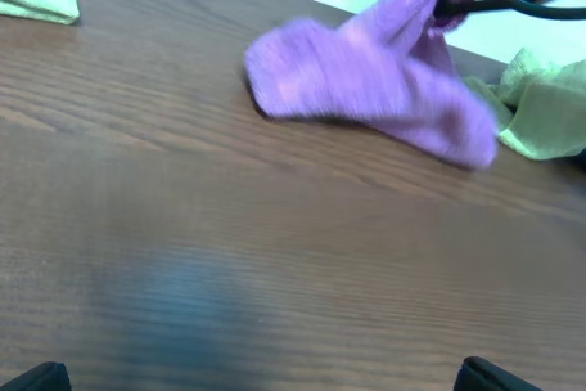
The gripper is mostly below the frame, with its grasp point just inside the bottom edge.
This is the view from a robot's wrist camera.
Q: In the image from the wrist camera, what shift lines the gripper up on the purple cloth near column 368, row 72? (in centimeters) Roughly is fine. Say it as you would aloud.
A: ten centimetres right; four centimetres up
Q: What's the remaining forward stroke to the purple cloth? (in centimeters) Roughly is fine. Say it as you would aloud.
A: thirty-three centimetres
